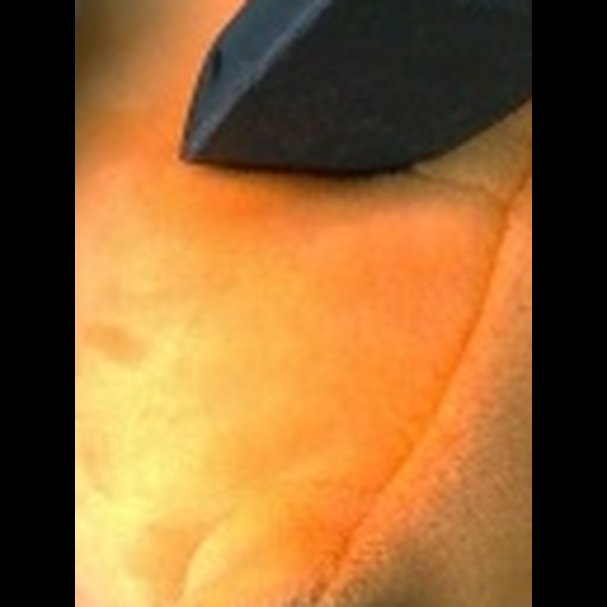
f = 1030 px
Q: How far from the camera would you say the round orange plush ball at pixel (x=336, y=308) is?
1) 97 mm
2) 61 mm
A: 1
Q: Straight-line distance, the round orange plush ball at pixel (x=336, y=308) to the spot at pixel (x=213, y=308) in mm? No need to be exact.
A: 12 mm.
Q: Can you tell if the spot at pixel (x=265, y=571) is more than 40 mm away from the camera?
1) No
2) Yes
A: 2
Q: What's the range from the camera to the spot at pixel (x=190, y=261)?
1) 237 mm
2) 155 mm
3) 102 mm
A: 3
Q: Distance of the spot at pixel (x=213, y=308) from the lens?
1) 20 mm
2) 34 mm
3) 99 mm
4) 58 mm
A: 3
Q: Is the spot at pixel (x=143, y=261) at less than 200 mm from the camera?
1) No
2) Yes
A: 2
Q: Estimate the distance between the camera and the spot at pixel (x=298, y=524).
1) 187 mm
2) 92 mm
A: 2
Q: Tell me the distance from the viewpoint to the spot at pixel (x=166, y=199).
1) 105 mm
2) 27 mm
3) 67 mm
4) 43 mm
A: 1
